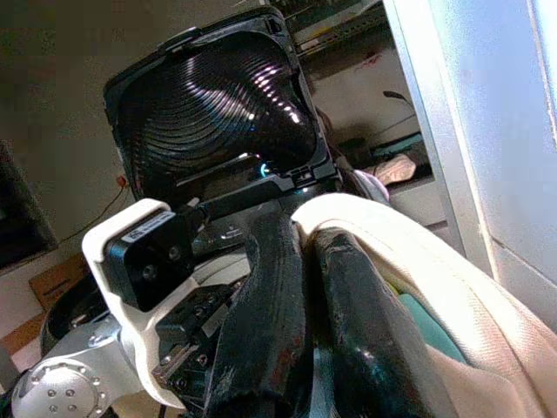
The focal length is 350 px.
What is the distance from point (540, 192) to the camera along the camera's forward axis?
0.202m

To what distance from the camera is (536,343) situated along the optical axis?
8.3 cm

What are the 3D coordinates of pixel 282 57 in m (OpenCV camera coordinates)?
(0.008, -0.291, 0.698)

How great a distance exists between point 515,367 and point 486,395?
0.015 meters

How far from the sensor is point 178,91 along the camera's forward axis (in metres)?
0.725

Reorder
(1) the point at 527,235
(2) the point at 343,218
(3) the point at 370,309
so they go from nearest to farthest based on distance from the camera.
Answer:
(3) the point at 370,309 → (2) the point at 343,218 → (1) the point at 527,235

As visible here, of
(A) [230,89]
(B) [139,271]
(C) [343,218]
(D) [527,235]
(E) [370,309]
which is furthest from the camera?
(A) [230,89]

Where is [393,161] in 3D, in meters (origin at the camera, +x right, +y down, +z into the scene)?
(0.347, -0.129, 1.055)

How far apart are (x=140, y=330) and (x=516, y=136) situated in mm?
234

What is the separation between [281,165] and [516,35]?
0.569 metres

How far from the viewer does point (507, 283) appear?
0.304m

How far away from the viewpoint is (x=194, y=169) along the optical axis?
29.39 inches

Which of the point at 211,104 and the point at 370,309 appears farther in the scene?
the point at 211,104

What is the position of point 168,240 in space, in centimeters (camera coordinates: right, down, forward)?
(-5.6, 1.8, 17.8)

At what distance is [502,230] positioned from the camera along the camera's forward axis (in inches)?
11.02

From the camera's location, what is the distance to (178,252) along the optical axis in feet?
0.609

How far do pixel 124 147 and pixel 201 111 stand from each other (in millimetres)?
198

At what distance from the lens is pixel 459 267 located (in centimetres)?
9.4

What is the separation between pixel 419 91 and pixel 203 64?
0.522 m

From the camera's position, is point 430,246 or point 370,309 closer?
point 370,309

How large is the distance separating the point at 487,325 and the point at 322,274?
0.043 m

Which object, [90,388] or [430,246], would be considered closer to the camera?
[430,246]

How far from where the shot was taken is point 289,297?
6.3 cm
